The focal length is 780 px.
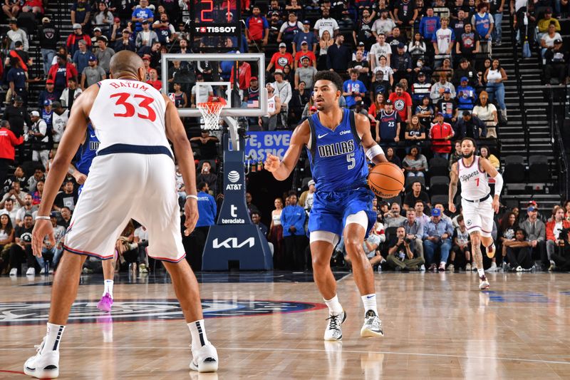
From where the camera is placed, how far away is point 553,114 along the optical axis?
19531 mm

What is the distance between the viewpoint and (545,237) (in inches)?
645

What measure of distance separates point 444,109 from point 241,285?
8.81 m

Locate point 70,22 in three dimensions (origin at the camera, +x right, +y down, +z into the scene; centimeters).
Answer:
(-696, -543, 2528)

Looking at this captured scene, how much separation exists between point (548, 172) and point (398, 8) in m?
6.77

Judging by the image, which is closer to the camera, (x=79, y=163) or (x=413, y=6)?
(x=79, y=163)

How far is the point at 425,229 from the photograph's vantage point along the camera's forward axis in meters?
16.1

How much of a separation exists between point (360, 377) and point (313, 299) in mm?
5314

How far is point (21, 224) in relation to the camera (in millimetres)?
16906

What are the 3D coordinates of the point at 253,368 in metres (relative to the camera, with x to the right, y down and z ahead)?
(-0.19, 1.06, 4.65)

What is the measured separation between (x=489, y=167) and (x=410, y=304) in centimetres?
371

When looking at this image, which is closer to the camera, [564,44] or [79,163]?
[79,163]

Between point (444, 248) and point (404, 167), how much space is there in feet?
8.24

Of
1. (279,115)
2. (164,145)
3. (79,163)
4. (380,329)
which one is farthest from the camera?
(279,115)

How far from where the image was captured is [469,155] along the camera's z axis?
39.1ft

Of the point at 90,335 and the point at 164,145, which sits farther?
the point at 90,335

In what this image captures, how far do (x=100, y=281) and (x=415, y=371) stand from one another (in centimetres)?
989

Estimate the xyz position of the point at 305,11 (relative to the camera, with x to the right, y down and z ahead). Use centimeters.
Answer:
(61, -533, 2333)

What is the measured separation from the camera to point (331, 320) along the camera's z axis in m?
6.09

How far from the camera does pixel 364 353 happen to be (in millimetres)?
5242

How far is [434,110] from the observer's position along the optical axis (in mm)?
19141

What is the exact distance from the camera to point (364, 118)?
6668 millimetres

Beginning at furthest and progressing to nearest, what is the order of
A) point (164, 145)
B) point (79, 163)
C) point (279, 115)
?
point (279, 115), point (79, 163), point (164, 145)
